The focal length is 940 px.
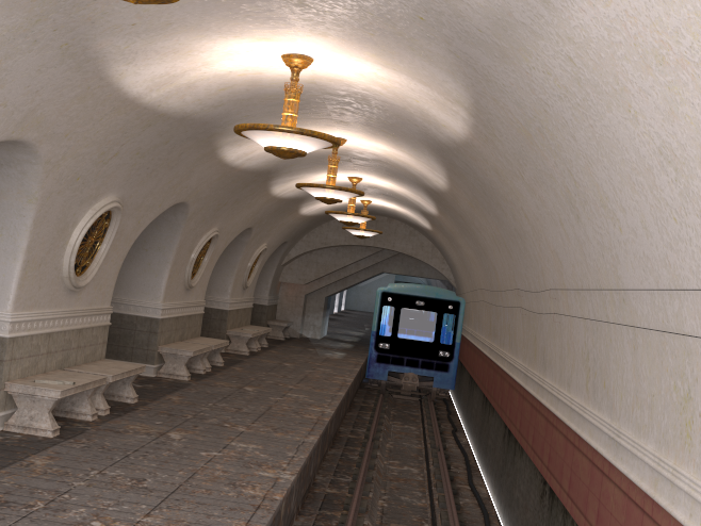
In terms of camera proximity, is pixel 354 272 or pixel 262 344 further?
pixel 354 272

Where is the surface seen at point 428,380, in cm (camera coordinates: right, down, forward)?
(197, 297, 2389)

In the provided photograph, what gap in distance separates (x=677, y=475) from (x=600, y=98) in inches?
80.9

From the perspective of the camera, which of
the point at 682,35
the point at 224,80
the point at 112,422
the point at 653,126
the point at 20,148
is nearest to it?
the point at 682,35

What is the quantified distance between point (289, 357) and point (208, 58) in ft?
47.4

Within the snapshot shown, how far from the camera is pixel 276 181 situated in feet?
56.6

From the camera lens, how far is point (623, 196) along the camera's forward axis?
5.48 m

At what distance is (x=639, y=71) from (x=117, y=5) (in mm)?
4111

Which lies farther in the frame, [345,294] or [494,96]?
[345,294]

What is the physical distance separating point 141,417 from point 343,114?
4.47 meters

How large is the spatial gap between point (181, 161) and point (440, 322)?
11736mm

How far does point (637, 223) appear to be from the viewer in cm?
542

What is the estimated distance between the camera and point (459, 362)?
26.5 metres

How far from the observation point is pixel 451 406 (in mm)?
25661

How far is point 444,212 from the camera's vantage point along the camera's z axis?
17065 millimetres

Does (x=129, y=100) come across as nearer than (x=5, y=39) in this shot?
No

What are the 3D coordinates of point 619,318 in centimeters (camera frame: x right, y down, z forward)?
(184, 38, 656)

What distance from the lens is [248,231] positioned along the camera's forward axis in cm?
2062

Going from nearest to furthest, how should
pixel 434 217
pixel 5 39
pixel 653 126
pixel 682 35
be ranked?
pixel 682 35 → pixel 653 126 → pixel 5 39 → pixel 434 217

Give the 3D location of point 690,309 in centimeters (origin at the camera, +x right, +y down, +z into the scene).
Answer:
(172, 24, 486)

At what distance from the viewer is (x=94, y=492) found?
770 cm

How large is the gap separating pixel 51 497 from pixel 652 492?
4525 millimetres

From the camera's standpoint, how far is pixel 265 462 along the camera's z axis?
985 centimetres
